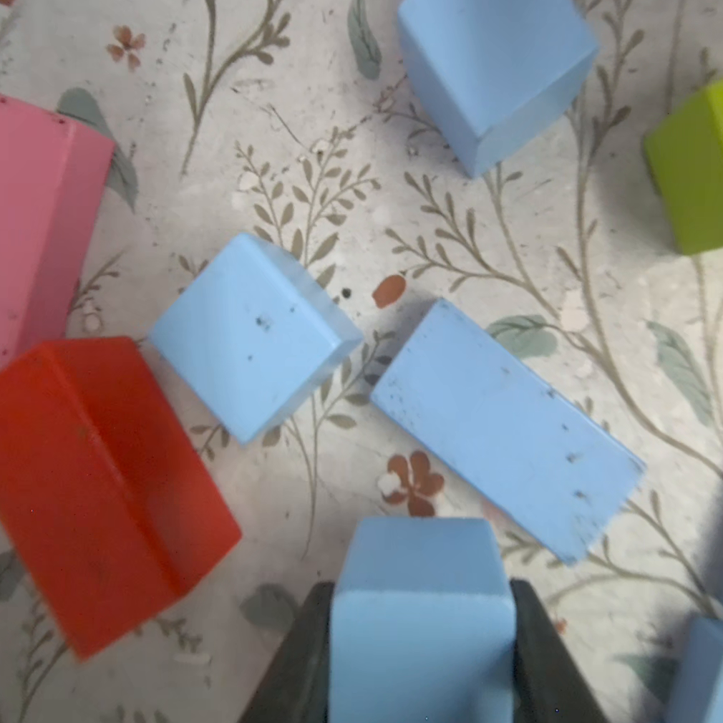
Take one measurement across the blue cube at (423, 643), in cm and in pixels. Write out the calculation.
Real size ≈ 2.8 cm
Endpoints: (330, 641), (513, 645)
Size in the image = √((513 - 330)² + (645 - 641)²) = 183 px
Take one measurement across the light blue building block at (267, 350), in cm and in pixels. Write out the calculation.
Real size ≈ 3.5 cm
Endpoints: (195, 278), (310, 393)
Size in the image = √((310 - 195)² + (393 - 278)²) = 163 px
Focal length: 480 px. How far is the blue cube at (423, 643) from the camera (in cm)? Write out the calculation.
Distance = focal length · real size / size in the image = 480 · 2.8 / 183 = 7.3 cm
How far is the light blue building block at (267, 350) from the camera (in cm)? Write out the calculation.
Distance = focal length · real size / size in the image = 480 · 3.5 / 163 = 10.3 cm
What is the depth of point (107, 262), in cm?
12.3
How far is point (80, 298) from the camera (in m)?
0.125
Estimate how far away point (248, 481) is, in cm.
12.0
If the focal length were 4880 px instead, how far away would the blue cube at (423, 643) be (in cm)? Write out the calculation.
Distance = focal length · real size / size in the image = 4880 · 2.8 / 183 = 74.7 cm
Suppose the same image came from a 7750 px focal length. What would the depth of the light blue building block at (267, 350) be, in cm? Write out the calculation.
Distance = focal length · real size / size in the image = 7750 · 3.5 / 163 = 166.4 cm
